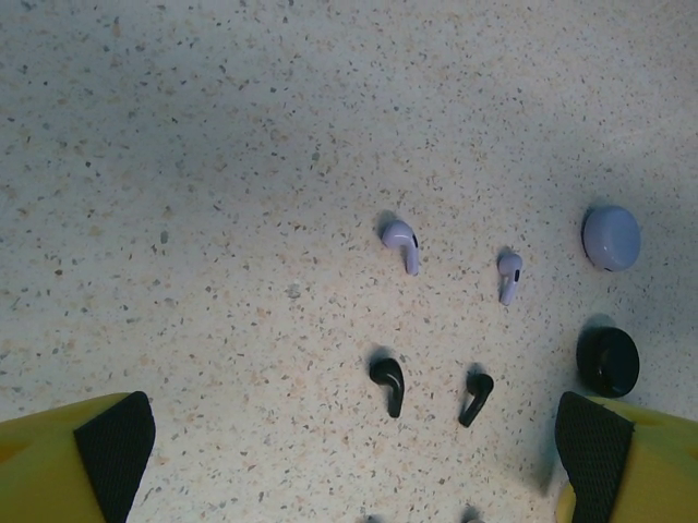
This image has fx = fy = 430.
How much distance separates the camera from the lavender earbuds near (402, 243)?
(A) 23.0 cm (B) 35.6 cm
A
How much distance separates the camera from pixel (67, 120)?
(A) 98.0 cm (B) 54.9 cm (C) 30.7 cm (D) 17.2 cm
D
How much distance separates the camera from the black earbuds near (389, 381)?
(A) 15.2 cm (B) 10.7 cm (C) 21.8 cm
C
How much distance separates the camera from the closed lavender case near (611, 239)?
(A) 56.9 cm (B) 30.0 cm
B
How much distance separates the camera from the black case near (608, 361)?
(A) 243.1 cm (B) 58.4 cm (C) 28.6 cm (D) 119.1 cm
C
